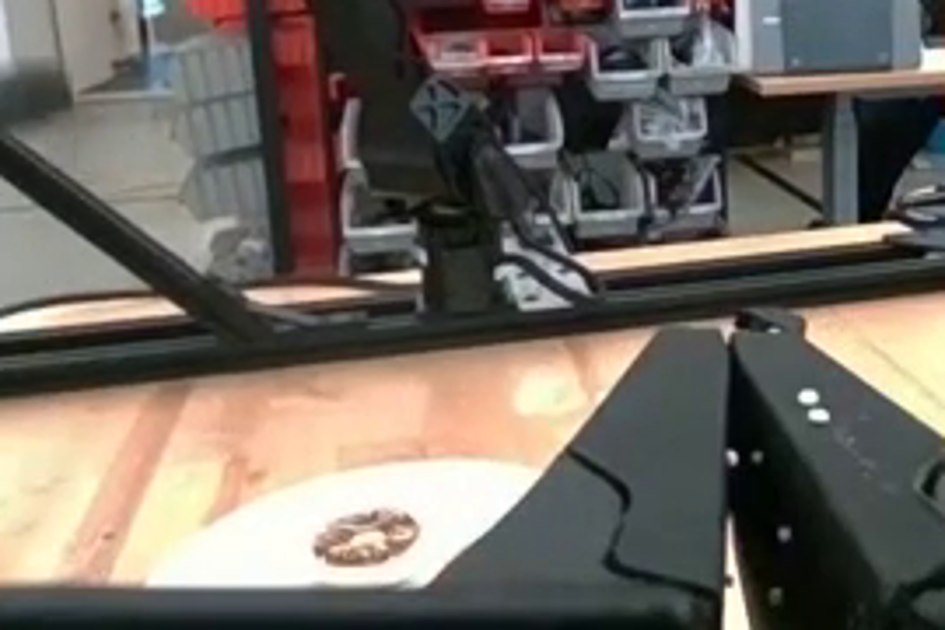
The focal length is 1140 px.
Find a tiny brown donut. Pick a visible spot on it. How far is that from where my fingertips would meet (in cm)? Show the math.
Where the fingertips would meet: at (721, 352), depth ≈ 10.9 cm
Tiny brown donut: at (369, 537), depth ≈ 47.8 cm
Ahead = object depth − fingertip depth = 47.8 − 10.9 = 36.9 cm
Right of the fingertips ≈ -11.3 cm
Down from the fingertips ≈ 14.1 cm
Distance = √(ahead² + right² + down²) = √(36.9² + (-11.3)² + 14.1²) = 41.1 cm
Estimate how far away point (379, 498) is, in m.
0.507
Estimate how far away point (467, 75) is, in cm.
222.6
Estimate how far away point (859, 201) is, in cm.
270.1
